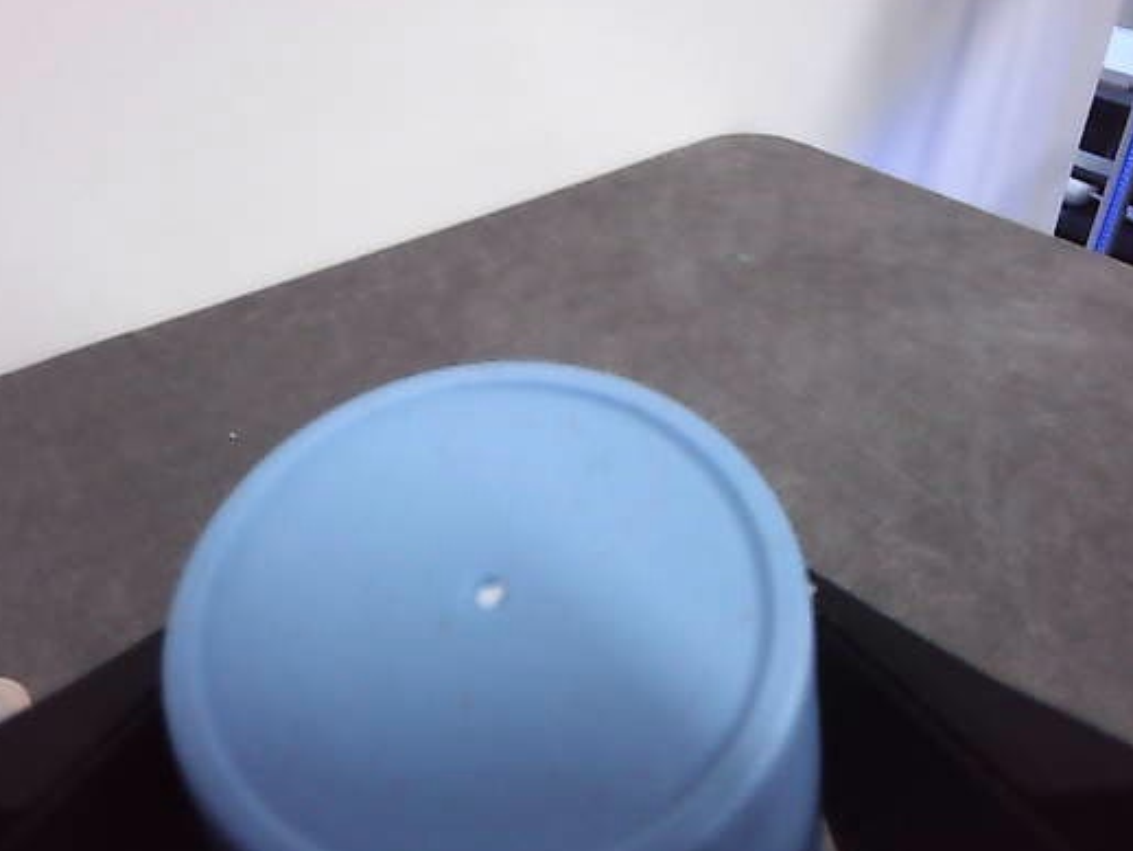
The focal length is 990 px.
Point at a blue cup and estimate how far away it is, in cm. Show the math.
Location: (493, 661)
Endpoints: (167, 640), (812, 640)
Size in the image = 812 - 167 = 645 px
Actual size ≈ 5.6 cm
Depth = focal length * actual size / size in the image = 990 * 5.6 / 645 = 8.6 cm
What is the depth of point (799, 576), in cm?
8.7
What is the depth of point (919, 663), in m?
0.100
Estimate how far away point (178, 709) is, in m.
0.085
